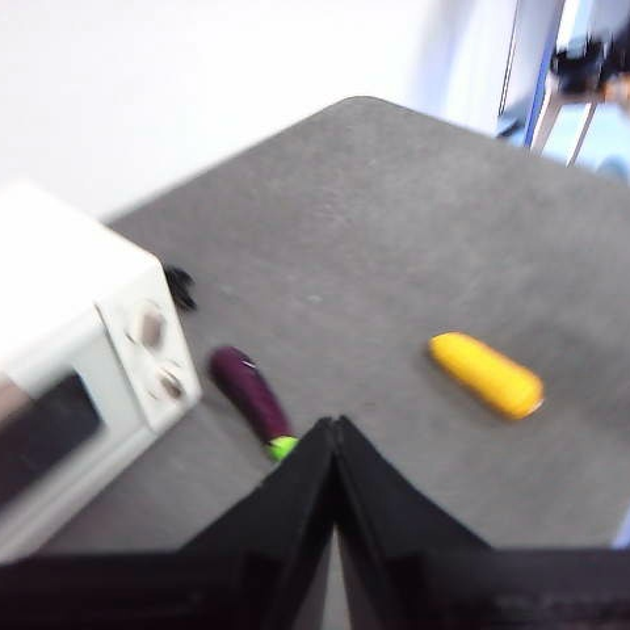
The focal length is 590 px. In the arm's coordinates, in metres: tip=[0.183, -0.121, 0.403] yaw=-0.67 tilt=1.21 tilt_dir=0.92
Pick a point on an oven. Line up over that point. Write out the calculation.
Oven: pixel (21, 289)
Where the gripper would land: below the picture
Gap right in the picture ≈ -0.250 m
Gap up in the picture ≈ 0.289 m
Picture right, in the arm's axes = (cos(yaw), sin(yaw)) = (cos(-0.67), sin(-0.67)) = (0.784, -0.621)
Picture up, in the arm's axes = (-sin(yaw), cos(yaw)) = (0.621, 0.784)
Move = gap right * picture right + gap up * picture up = -0.250 * (0.784, -0.621) + 0.289 * (0.621, 0.784) = (-0.017, 0.382) m
Target = tip + move = (0.183, -0.121) + (-0.017, 0.382) = (0.166, 0.261) m
Length of the move = sqrt((-0.017)^2 + 0.382^2) = 0.382 m
Lined up already (within 0.02 m)? 0.382 >= 0.02, so no
